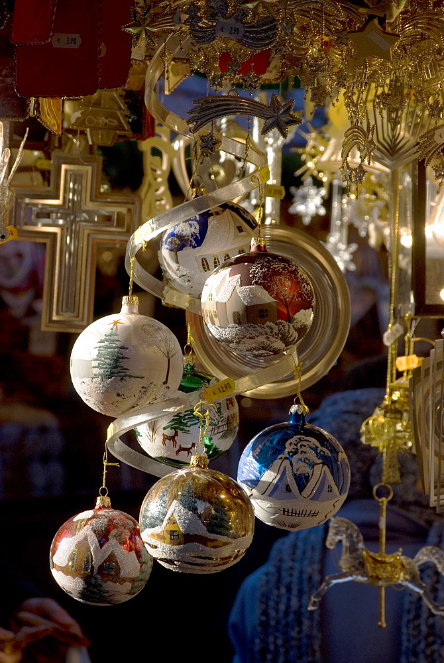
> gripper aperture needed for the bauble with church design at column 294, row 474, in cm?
8.2
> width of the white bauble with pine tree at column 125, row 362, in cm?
7.5
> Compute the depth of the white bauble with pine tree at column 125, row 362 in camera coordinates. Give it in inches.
28.4
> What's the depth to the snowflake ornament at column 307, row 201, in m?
1.173
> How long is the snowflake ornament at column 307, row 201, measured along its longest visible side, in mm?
51
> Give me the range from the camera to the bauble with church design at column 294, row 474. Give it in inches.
29.4
